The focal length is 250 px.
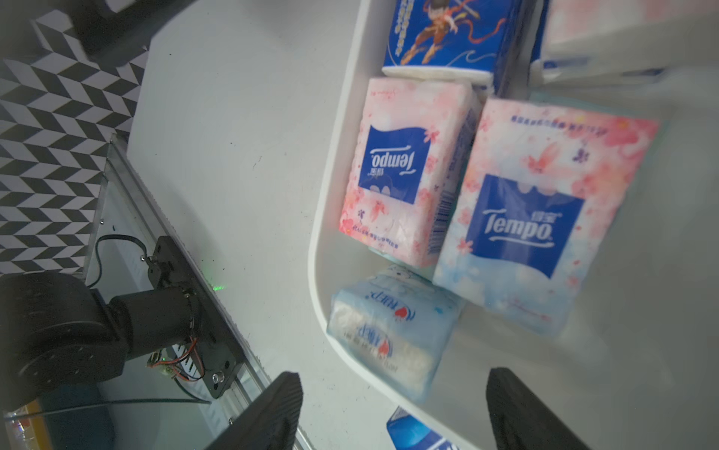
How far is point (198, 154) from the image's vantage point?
281 mm

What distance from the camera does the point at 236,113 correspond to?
0.246 metres

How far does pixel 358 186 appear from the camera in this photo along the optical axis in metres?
0.113

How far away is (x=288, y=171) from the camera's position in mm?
219

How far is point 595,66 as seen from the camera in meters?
0.099

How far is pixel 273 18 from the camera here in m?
0.212

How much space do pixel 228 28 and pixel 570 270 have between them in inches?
12.79

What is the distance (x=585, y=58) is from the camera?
0.312 feet

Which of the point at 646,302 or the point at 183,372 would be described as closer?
the point at 646,302

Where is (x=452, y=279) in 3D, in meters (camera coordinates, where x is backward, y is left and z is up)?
(-0.096, -0.032, -0.017)

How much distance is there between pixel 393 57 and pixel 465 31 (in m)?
0.029

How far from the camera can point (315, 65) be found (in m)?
0.194

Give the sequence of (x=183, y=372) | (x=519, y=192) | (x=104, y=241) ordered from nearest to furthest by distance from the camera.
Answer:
1. (x=519, y=192)
2. (x=183, y=372)
3. (x=104, y=241)

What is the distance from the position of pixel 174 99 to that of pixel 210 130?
0.272 feet

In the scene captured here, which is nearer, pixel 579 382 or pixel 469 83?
pixel 469 83

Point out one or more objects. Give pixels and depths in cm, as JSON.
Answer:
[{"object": "pale blue packet", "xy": [389, 331], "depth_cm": 9.7}, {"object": "storage box", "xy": [325, 218], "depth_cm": 11.7}]

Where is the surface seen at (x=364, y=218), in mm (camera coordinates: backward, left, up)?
(-111, 2, 6)

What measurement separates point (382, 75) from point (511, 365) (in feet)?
0.498
